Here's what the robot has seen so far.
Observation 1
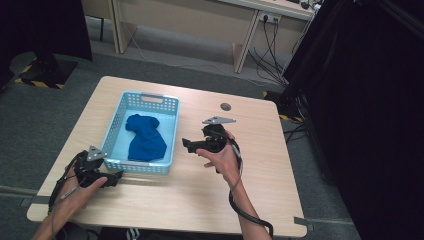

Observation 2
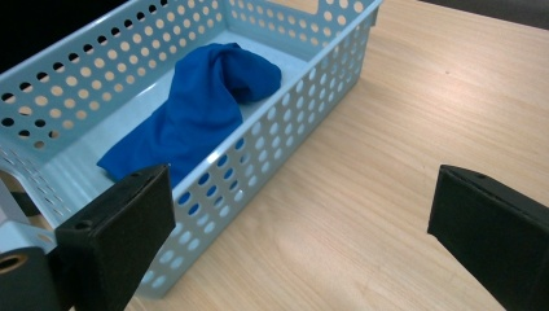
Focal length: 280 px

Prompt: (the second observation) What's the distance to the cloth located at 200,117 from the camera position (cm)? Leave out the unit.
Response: 22.7

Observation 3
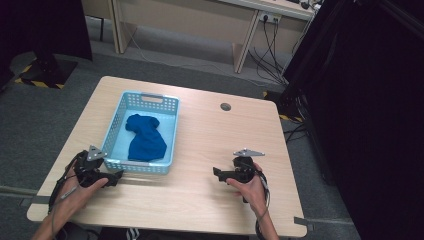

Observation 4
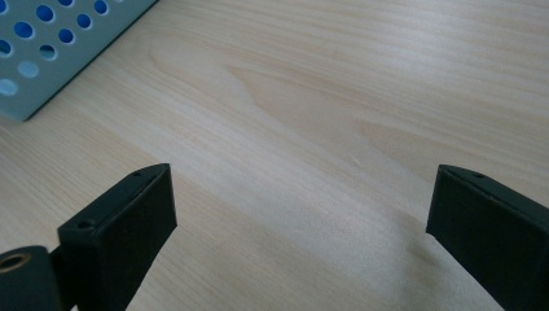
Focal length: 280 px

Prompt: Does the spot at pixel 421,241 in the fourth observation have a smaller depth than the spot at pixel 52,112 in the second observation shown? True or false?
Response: true

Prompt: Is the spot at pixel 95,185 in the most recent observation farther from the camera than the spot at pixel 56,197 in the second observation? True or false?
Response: false

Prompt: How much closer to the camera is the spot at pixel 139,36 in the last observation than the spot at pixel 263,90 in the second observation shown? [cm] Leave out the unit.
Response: 7.3

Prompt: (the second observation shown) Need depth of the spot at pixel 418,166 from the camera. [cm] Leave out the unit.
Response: 22.4

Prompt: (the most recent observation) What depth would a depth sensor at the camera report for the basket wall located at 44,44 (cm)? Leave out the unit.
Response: 16.6

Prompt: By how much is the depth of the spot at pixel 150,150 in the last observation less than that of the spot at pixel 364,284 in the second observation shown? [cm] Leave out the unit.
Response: 3.0

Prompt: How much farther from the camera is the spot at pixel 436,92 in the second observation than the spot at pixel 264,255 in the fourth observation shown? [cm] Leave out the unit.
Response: 14.7

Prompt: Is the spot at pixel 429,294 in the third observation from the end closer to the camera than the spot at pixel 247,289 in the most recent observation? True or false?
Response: false

